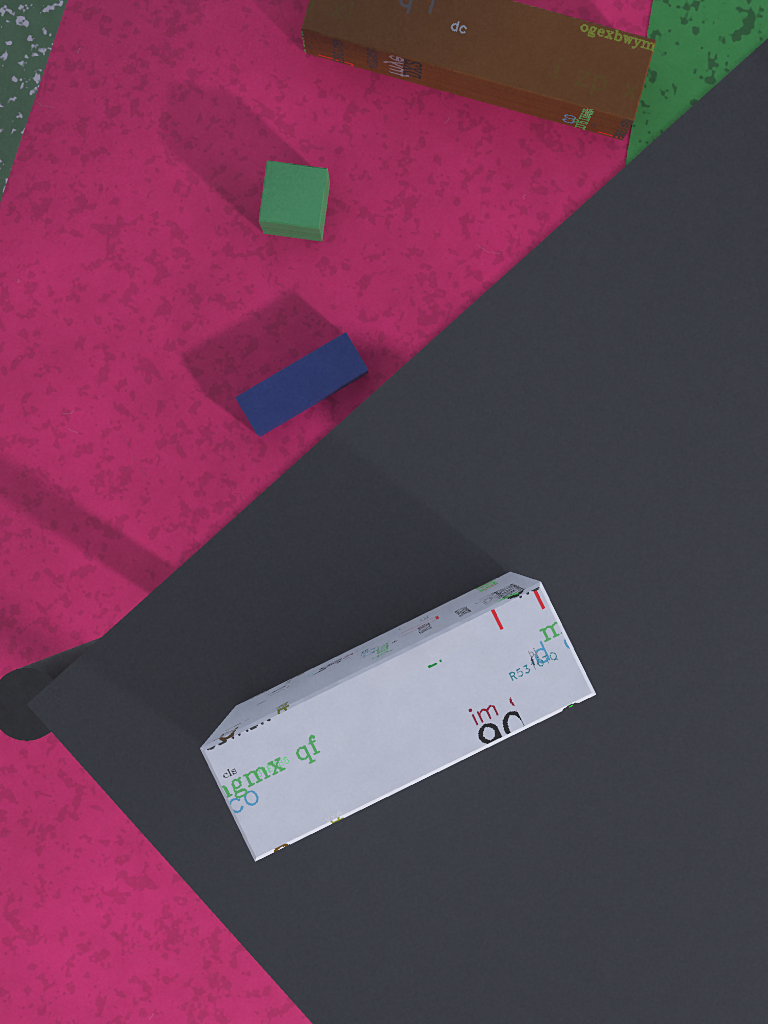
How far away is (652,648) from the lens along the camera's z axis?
0.373m

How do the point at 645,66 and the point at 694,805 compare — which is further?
the point at 645,66

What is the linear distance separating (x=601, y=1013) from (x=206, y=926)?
0.446m

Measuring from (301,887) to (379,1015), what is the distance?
41 mm

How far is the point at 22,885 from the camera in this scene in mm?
776

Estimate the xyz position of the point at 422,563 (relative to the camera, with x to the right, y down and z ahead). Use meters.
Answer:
(0.011, 0.014, 0.373)

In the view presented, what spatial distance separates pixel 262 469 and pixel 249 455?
0.43 inches

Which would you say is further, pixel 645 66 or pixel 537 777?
pixel 645 66

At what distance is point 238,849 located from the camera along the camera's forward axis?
37.2 cm

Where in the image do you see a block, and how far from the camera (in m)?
[302,384], 0.761 m

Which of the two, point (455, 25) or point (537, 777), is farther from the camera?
point (455, 25)

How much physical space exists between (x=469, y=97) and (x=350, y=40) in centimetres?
7.9

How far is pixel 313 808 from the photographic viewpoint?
0.298 metres

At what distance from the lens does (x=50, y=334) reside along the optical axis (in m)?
0.781

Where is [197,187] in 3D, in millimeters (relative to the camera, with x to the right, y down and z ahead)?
(-107, -186, 782)

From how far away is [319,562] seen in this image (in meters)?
0.373

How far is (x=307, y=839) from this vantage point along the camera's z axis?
1.220 ft

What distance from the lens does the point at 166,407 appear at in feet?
2.559
